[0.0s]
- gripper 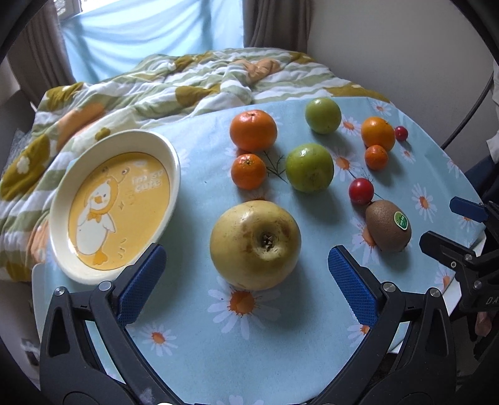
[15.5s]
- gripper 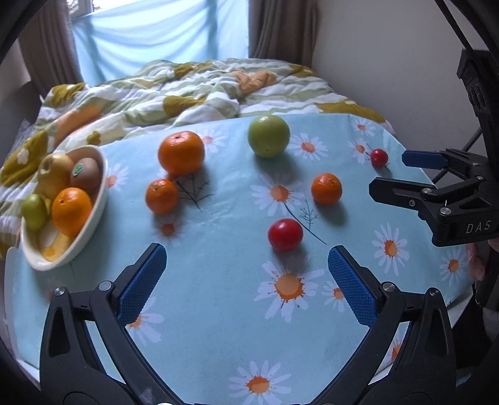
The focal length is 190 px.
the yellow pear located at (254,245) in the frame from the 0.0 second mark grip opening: 6.4 cm
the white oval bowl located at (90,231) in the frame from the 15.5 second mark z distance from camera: 15.2 cm
